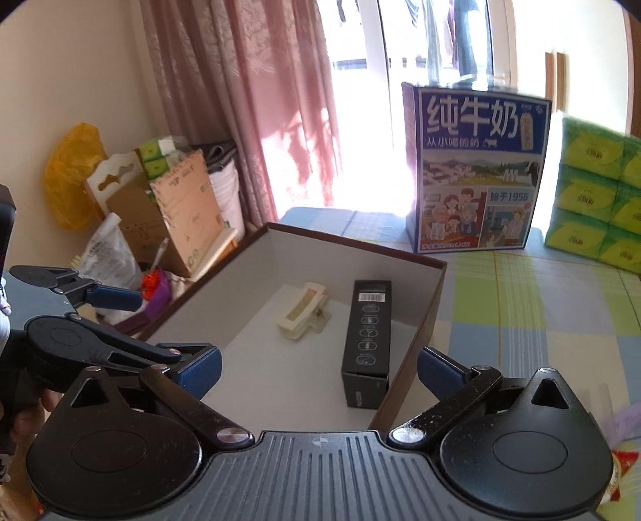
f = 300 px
The distance between the lens and the milk carton case near [475, 147] is 0.340 meters.
End to end, the black carton spans about 0.142 meters.
The distance between the camera and the black carton comes out to 0.262 meters.
